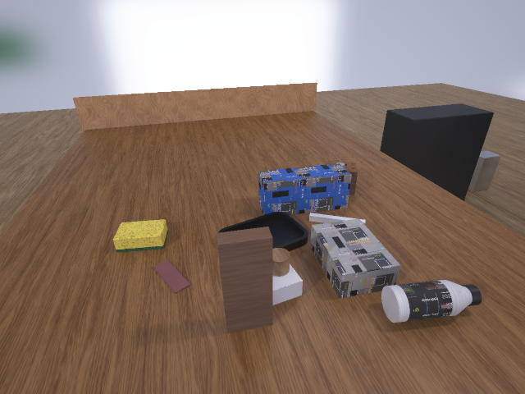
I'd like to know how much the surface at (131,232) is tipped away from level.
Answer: around 0°
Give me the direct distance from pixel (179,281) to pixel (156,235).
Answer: around 11 cm
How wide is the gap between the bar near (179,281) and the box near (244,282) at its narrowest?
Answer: around 10 cm
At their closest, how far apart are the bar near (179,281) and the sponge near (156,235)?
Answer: around 4 cm
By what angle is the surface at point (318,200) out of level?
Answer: around 90°
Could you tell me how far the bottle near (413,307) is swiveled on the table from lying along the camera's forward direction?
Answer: around 83°
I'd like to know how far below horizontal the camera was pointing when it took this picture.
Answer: around 29°
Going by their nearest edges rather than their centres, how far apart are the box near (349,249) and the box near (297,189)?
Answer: around 12 cm
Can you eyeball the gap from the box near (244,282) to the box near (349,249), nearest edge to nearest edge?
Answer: around 11 cm
